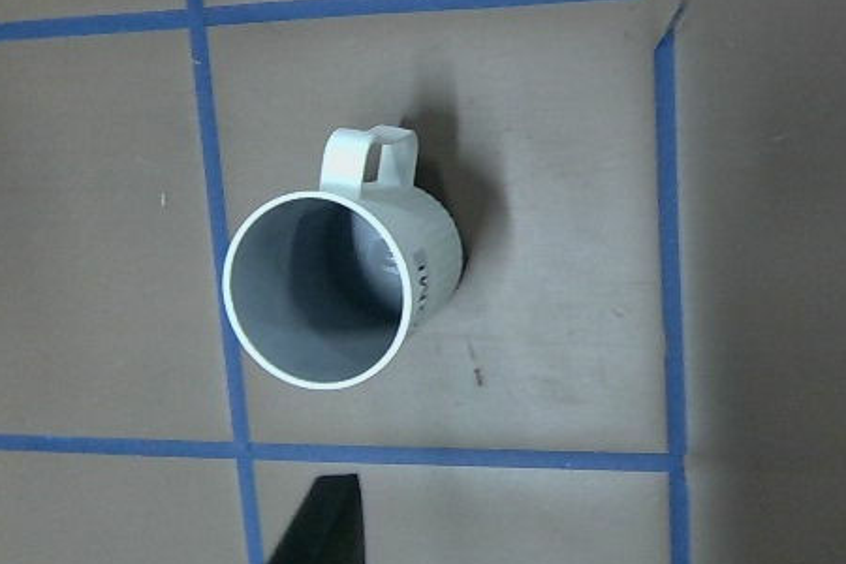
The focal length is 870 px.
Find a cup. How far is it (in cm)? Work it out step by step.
Pixel: (335, 269)
Opposite edges: (251, 356), (418, 189)
Size in pixels = √((418 - 251)² + (356 - 189)²) = 236 px
Real size ≈ 11.2 cm
Depth = focal length · real size / size in pixels = 870 · 11.2 / 236 = 41.3 cm
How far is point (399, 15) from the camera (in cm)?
43.6
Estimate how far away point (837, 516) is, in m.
0.43
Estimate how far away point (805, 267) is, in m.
0.42
